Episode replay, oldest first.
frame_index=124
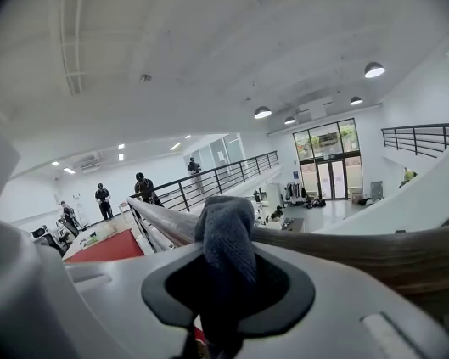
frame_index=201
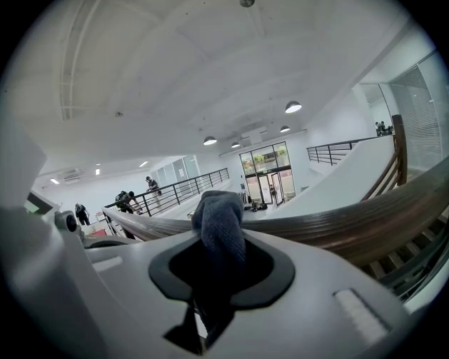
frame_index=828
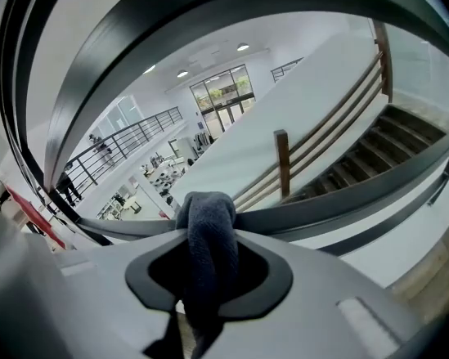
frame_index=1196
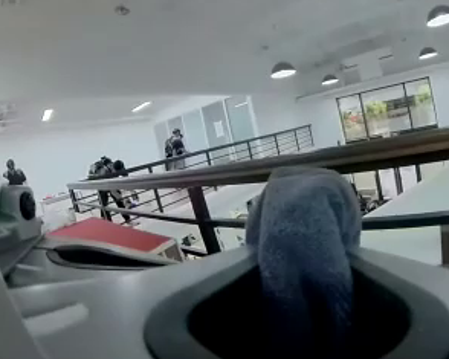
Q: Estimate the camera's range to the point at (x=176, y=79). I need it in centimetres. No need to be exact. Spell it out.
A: Four hundred forty-nine centimetres.
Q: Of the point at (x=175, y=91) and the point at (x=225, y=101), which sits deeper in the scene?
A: The point at (x=225, y=101).
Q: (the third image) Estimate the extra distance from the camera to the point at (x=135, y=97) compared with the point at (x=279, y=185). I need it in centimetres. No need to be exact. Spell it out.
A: One hundred seventy-four centimetres.
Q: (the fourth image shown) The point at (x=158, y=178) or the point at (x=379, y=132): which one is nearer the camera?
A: The point at (x=158, y=178).
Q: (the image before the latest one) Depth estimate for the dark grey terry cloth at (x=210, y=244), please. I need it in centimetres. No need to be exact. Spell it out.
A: Eight centimetres.
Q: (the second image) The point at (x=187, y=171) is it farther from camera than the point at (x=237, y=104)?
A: Yes.
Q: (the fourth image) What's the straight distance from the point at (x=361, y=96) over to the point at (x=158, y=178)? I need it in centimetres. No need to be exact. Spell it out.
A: Seven hundred ninety-six centimetres.
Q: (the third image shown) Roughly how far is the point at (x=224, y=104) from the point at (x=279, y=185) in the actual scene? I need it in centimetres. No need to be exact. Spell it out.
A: Six hundred sixty-nine centimetres.
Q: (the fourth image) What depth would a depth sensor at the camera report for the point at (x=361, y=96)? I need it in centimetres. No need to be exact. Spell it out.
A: Six hundred seventy-two centimetres.
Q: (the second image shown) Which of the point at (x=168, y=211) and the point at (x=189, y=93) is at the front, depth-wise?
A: The point at (x=189, y=93).
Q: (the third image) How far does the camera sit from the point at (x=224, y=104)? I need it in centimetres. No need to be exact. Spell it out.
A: Six hundred seventy centimetres.
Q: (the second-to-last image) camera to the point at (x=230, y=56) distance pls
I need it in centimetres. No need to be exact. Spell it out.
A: Four hundred forty-eight centimetres.
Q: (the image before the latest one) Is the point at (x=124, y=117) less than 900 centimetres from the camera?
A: Yes.
